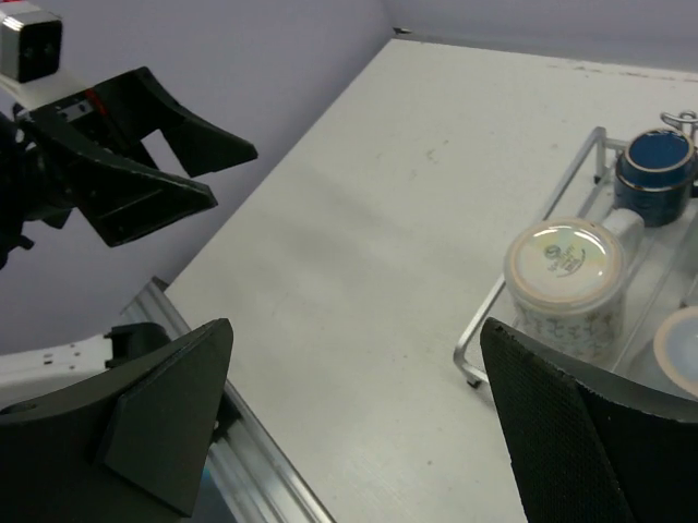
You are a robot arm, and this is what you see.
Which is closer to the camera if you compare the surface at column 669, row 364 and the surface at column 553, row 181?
surface at column 669, row 364
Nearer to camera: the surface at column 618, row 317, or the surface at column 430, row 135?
surface at column 618, row 317
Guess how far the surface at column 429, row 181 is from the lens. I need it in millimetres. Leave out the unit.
650
